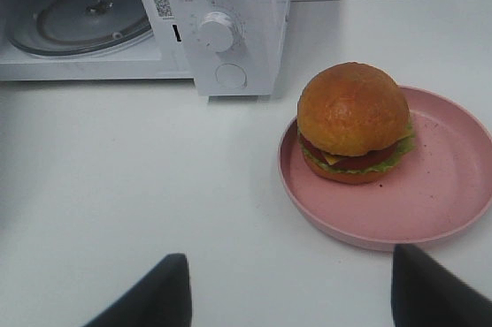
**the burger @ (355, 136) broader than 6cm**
yes

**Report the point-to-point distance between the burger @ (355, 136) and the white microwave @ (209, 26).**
18.3cm

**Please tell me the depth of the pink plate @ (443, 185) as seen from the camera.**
43.6cm

